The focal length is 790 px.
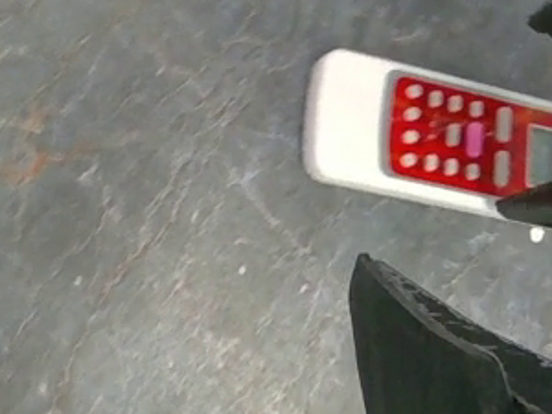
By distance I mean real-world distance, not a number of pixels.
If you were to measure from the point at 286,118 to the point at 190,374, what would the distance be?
0.354ft

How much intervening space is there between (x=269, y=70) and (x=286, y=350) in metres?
0.11

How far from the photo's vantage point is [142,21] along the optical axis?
12.05 inches

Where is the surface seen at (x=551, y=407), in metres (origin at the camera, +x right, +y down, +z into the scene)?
(0.029, 0.022, 0.090)

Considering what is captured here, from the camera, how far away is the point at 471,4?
0.37 m

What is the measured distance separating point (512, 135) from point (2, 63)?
0.684 ft

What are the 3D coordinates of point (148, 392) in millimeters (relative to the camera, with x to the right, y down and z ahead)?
(-47, 67, 287)

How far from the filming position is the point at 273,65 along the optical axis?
0.33 metres

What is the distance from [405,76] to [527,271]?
101 millimetres

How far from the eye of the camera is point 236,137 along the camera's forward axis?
31.4 cm

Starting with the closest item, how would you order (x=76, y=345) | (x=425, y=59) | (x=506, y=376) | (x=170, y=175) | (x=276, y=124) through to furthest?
(x=506, y=376) → (x=76, y=345) → (x=170, y=175) → (x=276, y=124) → (x=425, y=59)

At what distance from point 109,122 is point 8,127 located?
0.124 feet

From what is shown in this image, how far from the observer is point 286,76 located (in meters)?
0.33

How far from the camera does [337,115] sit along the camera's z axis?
0.31 m

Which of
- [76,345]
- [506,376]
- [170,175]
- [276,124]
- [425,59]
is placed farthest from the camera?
[425,59]

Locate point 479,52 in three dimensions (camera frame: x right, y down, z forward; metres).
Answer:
(0.089, -0.069, 0.363)

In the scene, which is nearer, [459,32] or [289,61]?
[289,61]

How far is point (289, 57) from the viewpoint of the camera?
0.33 m

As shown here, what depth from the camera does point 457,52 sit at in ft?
1.18

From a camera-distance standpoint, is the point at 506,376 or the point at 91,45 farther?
the point at 91,45

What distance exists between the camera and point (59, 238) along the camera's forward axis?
11.11 inches

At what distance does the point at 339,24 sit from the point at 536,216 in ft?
0.36
